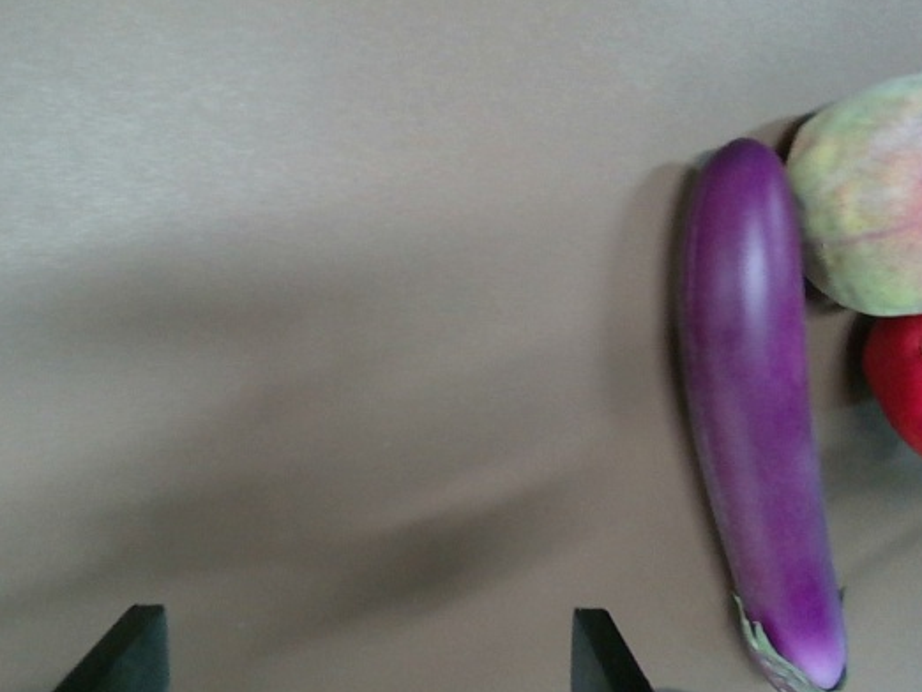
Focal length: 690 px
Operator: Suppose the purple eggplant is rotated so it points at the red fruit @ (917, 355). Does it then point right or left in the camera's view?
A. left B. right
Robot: B. right
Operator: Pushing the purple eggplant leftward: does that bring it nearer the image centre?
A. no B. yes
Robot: B. yes
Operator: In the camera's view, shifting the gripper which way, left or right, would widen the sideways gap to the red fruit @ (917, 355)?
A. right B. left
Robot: B. left
